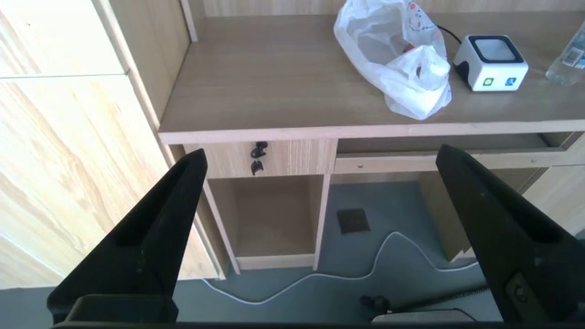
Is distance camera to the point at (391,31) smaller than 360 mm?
no
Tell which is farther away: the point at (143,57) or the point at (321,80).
the point at (321,80)
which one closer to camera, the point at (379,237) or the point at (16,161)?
the point at (16,161)
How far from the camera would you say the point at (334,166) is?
approximately 630 mm
